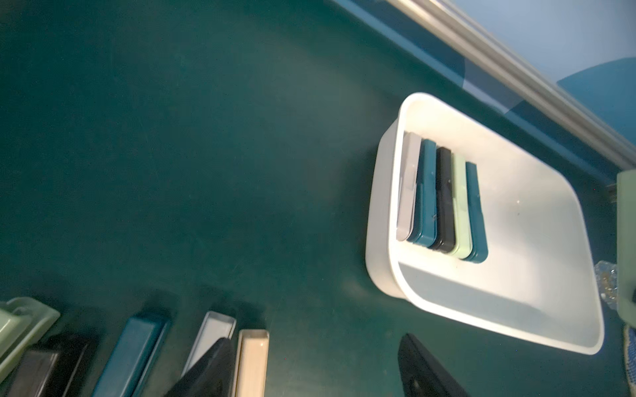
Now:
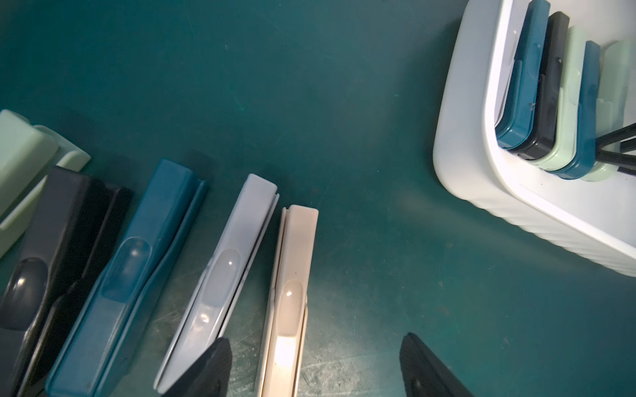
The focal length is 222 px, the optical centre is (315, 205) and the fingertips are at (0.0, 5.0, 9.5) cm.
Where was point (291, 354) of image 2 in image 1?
out of view
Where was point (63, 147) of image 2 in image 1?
[36, 317]
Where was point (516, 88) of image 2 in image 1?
[421, 204]
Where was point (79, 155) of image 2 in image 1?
[49, 319]
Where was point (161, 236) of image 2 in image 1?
[125, 393]
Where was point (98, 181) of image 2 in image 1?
[68, 343]
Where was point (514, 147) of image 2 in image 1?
[429, 246]
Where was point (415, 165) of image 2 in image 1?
[354, 266]
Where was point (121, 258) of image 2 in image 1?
out of view
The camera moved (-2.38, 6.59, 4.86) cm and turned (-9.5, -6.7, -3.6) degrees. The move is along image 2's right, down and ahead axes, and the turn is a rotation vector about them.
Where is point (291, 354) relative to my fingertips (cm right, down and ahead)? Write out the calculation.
Match in image 1: out of view, so can't triangulate
Estimated depth ≈ 14.1 cm
Right of the camera ≈ -1.5 cm
Down from the camera ≈ 8.8 cm
From the fingertips = (right, down, depth) − fingertips = (-1.5, 8.8, 14.1) − (0.0, 5.0, 9.5) = (-1.5, 3.8, 4.6) cm
Is that point where the fingertips would close? no
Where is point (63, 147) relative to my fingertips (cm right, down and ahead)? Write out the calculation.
Match in image 1: (36, 317)
Lens distortion: small, but non-square pixels can throw off triangulation
Estimated depth ≈ 13.7 cm
Right of the camera ≈ -15.5 cm
Down from the camera ≈ -3.4 cm
From the fingertips = (right, down, depth) − fingertips = (-15.5, -3.4, 13.7) − (0.0, 5.0, 9.5) = (-15.5, -8.4, 4.2) cm
Is that point where the fingertips would close? no
